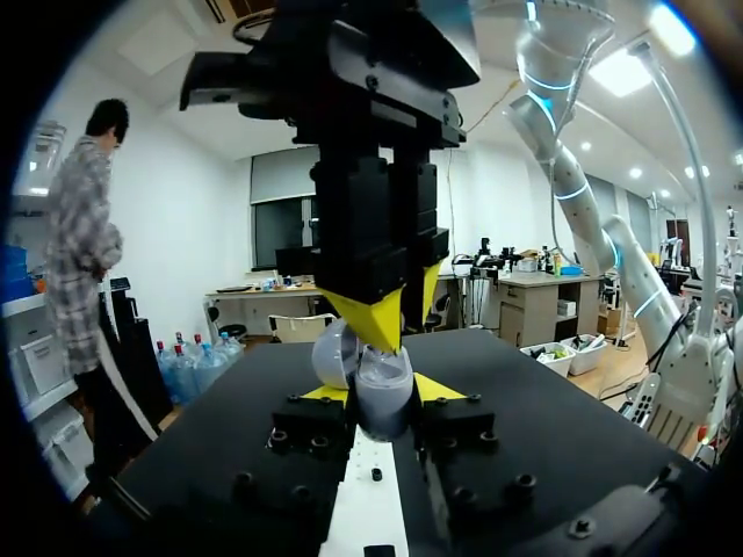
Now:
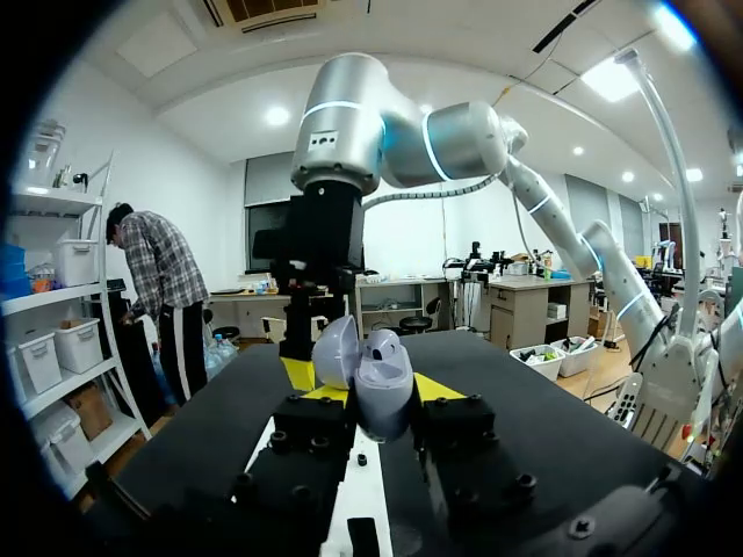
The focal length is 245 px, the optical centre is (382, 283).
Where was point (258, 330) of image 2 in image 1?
[265, 327]
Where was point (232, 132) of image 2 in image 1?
[237, 129]
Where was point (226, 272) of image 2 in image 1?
[233, 269]
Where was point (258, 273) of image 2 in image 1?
[265, 270]
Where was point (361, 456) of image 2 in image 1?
[376, 471]
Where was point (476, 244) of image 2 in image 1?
[485, 240]
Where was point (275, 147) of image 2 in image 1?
[281, 144]
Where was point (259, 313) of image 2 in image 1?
[266, 311]
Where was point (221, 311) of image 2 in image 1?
[227, 309]
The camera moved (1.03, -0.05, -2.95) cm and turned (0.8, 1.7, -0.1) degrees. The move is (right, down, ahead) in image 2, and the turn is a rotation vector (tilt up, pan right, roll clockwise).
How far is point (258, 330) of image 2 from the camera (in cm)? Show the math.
Same point in image 1: (265, 327)
Lens distortion: too large to triangulate
Depth by eye ≈ 284.1 cm
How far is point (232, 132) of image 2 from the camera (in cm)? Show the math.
Same point in image 1: (237, 129)
Lens distortion: too large to triangulate
Depth by eye ≈ 191.4 cm
